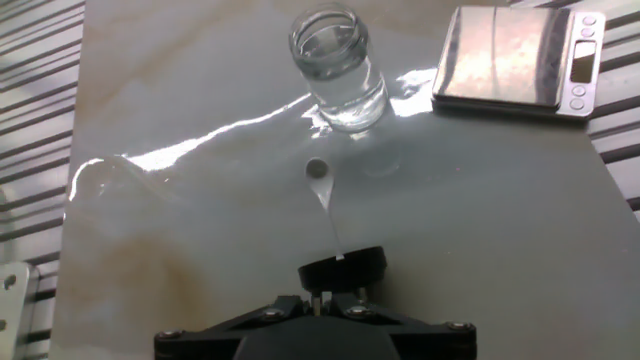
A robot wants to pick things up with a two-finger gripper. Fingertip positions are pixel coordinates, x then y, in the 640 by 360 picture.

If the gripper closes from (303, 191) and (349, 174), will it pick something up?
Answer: Yes

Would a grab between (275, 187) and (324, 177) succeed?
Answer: No

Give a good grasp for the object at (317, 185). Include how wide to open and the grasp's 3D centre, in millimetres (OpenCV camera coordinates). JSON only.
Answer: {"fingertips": [[304, 202], [353, 192]], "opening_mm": 41, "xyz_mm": [5, 17, 360]}

